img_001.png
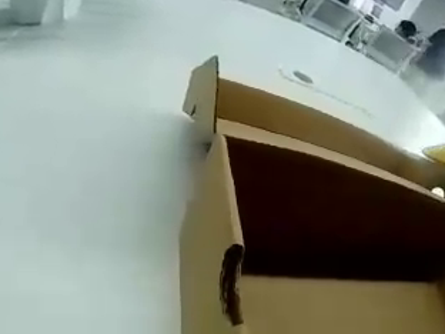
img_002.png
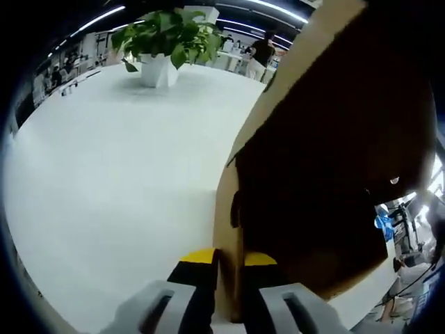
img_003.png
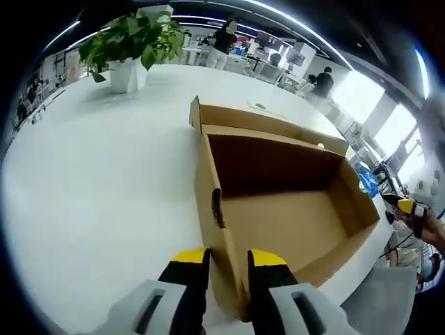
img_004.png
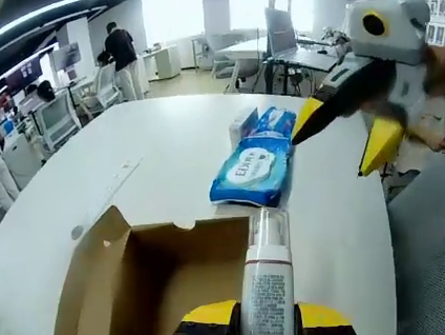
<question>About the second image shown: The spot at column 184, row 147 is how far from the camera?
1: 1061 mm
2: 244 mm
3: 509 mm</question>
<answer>2</answer>
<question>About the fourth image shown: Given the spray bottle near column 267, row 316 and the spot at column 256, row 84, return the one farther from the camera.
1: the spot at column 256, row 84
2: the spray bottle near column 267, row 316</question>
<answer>1</answer>
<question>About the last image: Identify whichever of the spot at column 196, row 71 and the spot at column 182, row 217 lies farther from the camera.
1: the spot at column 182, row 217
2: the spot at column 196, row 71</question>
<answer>2</answer>
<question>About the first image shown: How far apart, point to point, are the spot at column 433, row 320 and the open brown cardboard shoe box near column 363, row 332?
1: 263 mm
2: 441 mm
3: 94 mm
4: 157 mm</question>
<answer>3</answer>
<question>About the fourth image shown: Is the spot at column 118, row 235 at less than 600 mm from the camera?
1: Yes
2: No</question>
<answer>1</answer>
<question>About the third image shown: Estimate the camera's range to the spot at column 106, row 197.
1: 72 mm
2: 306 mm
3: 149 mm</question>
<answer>3</answer>
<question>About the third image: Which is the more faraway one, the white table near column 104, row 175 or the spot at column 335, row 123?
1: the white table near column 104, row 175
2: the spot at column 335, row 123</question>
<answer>2</answer>
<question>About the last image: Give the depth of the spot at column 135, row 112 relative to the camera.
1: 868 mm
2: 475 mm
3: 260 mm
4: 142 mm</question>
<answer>1</answer>
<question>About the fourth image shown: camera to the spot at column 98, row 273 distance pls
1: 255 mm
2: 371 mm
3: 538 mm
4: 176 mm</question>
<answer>1</answer>
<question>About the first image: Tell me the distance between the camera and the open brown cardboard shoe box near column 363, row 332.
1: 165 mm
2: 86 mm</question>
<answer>1</answer>
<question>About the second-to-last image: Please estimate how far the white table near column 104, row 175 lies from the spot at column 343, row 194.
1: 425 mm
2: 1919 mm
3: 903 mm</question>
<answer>1</answer>
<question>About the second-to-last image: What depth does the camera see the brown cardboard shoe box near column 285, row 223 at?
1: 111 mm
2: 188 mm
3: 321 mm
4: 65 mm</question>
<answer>2</answer>
